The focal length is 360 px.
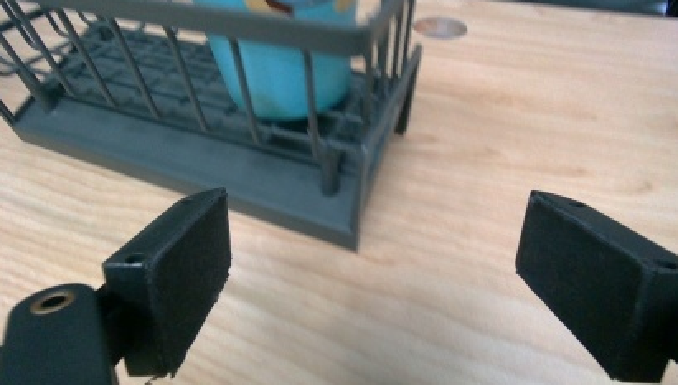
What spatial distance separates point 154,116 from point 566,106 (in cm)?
26.1

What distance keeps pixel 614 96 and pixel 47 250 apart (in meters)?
0.359

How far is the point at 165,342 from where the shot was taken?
64mm

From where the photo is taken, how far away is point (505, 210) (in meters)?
0.184

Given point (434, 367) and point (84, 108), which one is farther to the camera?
point (84, 108)

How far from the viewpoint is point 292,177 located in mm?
176

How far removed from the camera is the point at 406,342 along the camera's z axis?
0.141 meters

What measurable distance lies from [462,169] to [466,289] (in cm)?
7.6

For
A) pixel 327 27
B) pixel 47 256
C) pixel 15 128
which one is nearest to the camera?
pixel 327 27

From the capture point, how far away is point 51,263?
0.168m

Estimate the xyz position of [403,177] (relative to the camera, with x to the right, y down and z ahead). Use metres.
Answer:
(0.036, -0.008, 0.202)

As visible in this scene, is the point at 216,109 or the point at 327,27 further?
the point at 216,109

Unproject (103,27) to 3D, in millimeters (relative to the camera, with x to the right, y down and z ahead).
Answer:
(-160, -112, 241)

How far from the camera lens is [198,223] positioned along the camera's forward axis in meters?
0.074

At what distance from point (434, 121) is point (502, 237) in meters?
0.094

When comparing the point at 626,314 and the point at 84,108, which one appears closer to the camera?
the point at 626,314

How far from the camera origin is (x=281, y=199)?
17.2cm

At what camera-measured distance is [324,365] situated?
0.135 m

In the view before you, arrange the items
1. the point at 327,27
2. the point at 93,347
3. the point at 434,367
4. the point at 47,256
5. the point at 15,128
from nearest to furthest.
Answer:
the point at 93,347 → the point at 327,27 → the point at 434,367 → the point at 47,256 → the point at 15,128

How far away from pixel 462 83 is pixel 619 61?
135 mm

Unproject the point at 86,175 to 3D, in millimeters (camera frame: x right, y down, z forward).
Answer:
(-147, -10, 207)

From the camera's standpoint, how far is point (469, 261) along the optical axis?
0.540ft

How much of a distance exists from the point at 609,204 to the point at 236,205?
193 mm
